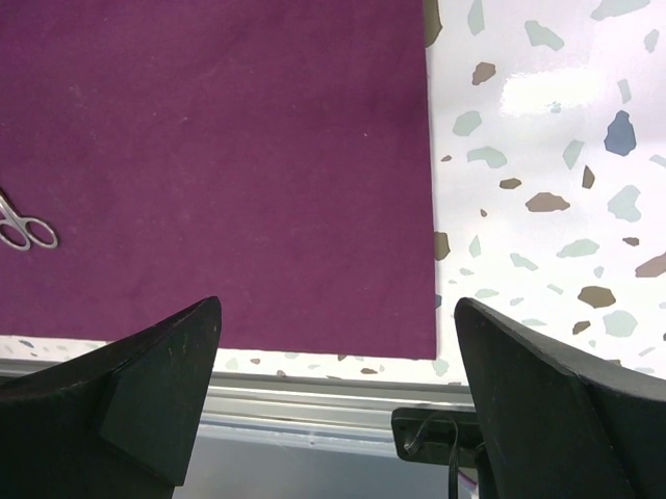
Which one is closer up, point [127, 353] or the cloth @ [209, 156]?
point [127, 353]
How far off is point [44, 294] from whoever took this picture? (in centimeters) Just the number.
34.8
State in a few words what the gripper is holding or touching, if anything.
nothing
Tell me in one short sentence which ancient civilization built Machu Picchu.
Machu Picchu was built by the Inca.
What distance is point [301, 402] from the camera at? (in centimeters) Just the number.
36.9
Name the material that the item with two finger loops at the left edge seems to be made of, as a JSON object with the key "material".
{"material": "metal"}
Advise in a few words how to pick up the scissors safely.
grip the handles, avoid the blades
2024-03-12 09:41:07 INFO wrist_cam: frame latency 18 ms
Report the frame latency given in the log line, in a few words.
18 ms
